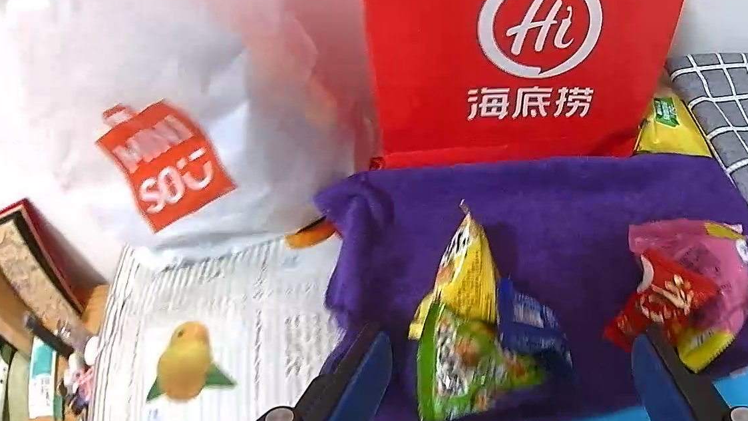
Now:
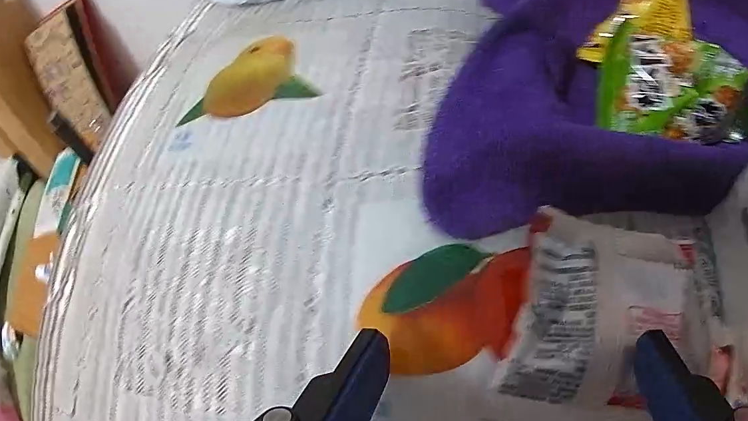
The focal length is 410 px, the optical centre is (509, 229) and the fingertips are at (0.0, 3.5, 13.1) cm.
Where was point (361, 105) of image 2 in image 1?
[264, 398]
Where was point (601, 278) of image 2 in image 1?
out of view
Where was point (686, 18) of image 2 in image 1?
[489, 283]
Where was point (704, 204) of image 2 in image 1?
out of view
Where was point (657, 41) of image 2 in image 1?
[451, 338]
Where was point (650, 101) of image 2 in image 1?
[453, 390]
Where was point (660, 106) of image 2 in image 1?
[460, 393]
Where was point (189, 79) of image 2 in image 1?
[141, 354]
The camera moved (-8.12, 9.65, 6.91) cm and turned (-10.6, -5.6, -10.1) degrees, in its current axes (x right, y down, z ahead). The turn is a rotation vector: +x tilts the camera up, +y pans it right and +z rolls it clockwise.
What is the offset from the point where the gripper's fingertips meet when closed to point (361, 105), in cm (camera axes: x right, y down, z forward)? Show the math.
In image 1: (264, 398)
Lens distortion: too large to triangulate
Depth ≈ 17.6 cm
Right of the camera ≈ -6.9 cm
Down from the camera ≈ -5.8 cm
From the fingertips = (right, down, depth) − fingertips = (-6.9, -5.8, 17.6) − (0.0, 3.5, 13.1) = (-6.9, -9.3, 4.5) cm
Between the fingers? no
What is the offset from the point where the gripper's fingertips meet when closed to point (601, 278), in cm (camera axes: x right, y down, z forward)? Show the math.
In image 1: out of view, so can't triangulate
Depth ≈ 13.9 cm
Right of the camera = (x − centre x) × depth / focal length = (601 − 509) × 13.9 / 410 = 3.1 cm
Down from the camera = (y − centre y) × depth / focal length = (278 − 229) × 13.9 / 410 = 1.7 cm
From the fingertips = (right, down, depth) − fingertips = (3.1, 1.7, 13.9) − (0.0, 3.5, 13.1) = (3.1, -1.8, 0.8) cm
Between the fingers? maybe
